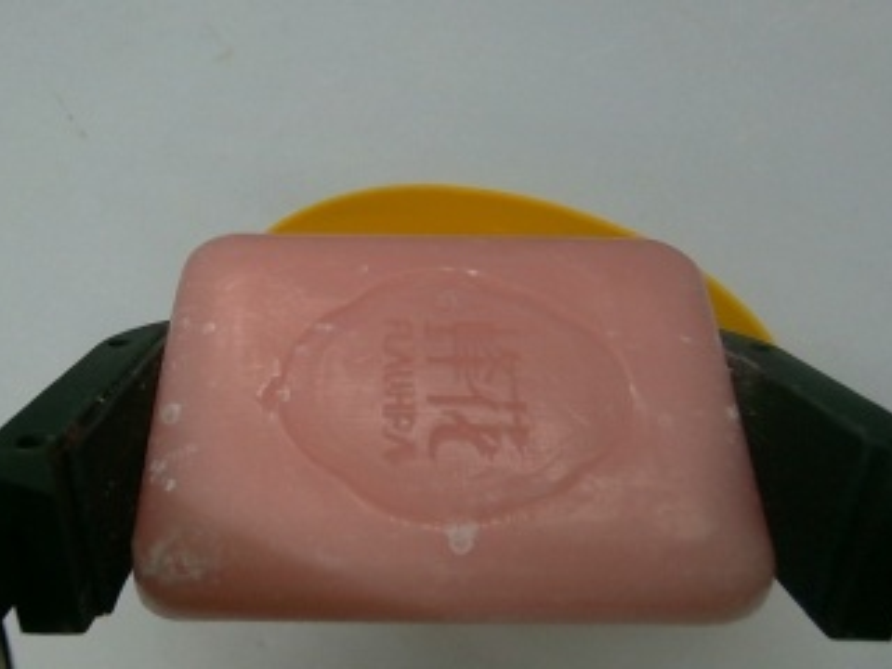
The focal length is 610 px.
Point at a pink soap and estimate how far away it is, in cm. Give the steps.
Position in the image: (444, 430)
Edge pixels: (155, 425), (744, 432)
Apparent span = sqrt((744 - 155)^2 + (432 - 425)^2) = 589 px
Actual span ≈ 7.3 cm
Depth = focal length * actual span / apparent span = 610 * 7.3 / 589 = 7.6 cm
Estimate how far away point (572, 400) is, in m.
0.07
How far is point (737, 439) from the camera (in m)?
0.07
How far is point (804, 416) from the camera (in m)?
0.07
